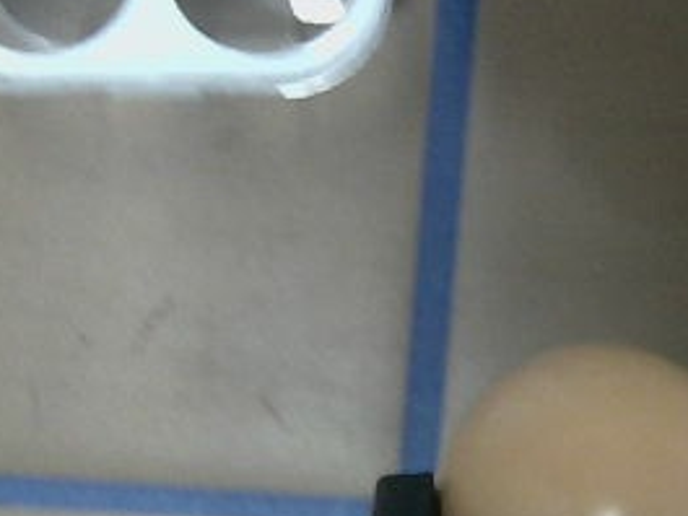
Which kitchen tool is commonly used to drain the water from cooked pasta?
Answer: A colander is commonly used to drain cooked pasta.
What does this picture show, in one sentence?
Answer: It shows a close, slightly blurry view of a grey-brown surface with blue tape lines, part of a white holder with round openings, and a smooth tan egg-like object.
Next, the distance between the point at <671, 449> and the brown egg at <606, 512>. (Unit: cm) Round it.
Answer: 1 centimeter
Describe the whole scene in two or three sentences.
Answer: A dull grey-brown surface is marked with two strips of blue tape, one running up the picture and one along the bottom. A white object with round openings is partly visible at the top left, and a smooth, rounded tan object fills the lower right corner. A small black piece sits at the bottom edge beside the tan object.
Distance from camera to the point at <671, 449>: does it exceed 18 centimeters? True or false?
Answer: false
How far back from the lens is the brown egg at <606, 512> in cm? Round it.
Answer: 14 centimeters
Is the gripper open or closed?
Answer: It can't be told for sure, because too little of the gripper is in view.
